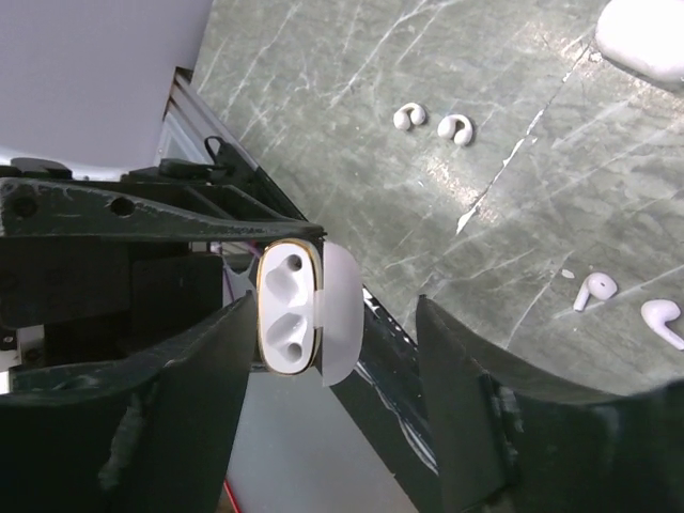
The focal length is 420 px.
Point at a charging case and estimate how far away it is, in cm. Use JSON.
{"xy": [310, 296], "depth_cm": 15.1}
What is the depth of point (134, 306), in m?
0.20
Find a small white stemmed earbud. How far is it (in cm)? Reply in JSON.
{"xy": [600, 285], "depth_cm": 26.4}
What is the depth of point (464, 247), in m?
0.34
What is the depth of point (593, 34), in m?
0.27
